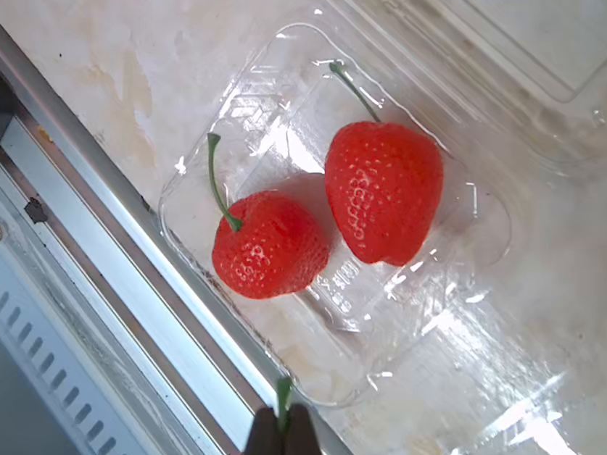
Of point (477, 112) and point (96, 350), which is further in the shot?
point (96, 350)

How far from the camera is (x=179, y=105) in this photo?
0.206 meters

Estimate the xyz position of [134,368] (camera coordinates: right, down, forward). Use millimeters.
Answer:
(-88, 66, 254)

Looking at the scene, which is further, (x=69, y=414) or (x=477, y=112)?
(x=69, y=414)

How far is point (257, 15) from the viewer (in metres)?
0.185

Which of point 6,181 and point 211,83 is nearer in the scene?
point 211,83

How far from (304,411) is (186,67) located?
0.150 meters

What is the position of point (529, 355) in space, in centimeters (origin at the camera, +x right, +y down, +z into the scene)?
(7.9, 4.0, 18.4)

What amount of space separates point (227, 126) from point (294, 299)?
0.241ft

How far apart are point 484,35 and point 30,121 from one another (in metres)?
0.217

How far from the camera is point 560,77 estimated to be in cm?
15.8

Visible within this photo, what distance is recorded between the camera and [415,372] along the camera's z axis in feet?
0.656

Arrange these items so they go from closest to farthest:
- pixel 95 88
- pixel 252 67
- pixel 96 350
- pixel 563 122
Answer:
pixel 563 122, pixel 252 67, pixel 95 88, pixel 96 350

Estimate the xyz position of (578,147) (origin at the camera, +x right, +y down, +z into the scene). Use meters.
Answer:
(0.088, -0.025, 0.161)

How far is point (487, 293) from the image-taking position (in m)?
0.183

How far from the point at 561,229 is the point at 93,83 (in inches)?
7.95

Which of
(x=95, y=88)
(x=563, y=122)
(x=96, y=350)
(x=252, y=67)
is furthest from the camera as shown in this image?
(x=96, y=350)

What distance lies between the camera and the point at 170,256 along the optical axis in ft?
0.746

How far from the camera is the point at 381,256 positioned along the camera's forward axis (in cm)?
15.8

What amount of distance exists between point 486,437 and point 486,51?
13.2 centimetres

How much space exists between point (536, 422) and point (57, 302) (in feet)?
0.744

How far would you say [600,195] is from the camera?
0.163 metres

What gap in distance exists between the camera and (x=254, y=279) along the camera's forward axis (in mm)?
175
